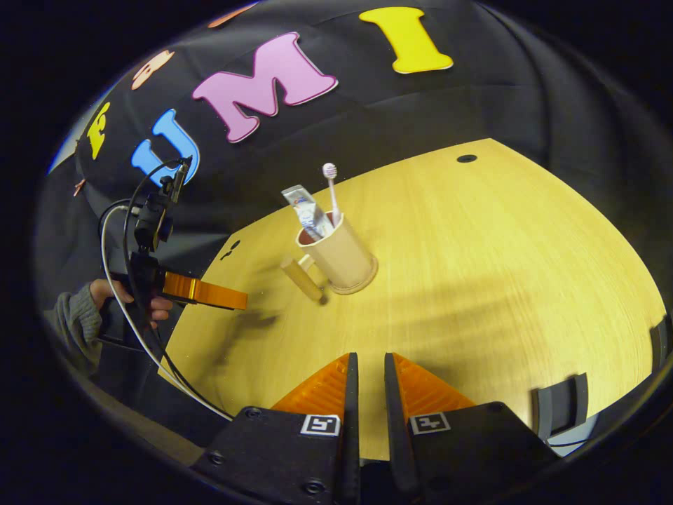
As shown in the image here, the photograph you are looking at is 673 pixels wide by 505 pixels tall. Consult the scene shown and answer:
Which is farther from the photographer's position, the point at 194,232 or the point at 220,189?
the point at 194,232

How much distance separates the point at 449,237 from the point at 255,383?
1.282 feet

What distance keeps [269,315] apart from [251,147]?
552mm

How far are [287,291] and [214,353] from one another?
243 mm

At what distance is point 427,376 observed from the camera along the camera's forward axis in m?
0.100

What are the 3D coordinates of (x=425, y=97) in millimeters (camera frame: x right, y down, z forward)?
(228, -489, 442)

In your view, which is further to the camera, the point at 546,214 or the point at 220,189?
the point at 220,189

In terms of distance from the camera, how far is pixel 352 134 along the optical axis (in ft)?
1.854

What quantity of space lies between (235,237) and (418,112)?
85.5 centimetres

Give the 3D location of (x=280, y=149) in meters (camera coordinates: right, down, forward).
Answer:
(-0.175, -0.353, 0.602)

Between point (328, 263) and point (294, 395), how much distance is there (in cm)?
22.2

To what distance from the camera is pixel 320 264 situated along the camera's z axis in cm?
30.9

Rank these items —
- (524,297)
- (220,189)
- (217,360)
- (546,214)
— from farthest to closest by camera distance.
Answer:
(220,189), (217,360), (546,214), (524,297)

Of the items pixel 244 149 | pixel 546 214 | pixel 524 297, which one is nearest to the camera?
pixel 524 297

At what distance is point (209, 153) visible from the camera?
578mm

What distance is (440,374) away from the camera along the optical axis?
0.540ft

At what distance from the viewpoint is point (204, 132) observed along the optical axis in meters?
0.512

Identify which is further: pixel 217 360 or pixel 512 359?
pixel 217 360

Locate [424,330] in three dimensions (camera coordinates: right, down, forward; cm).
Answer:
(9.3, 9.5, 21.5)

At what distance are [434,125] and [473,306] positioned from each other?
59.4 cm

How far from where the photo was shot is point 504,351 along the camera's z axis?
0.142 meters

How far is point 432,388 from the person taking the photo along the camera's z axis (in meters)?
0.087

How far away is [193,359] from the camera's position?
422mm
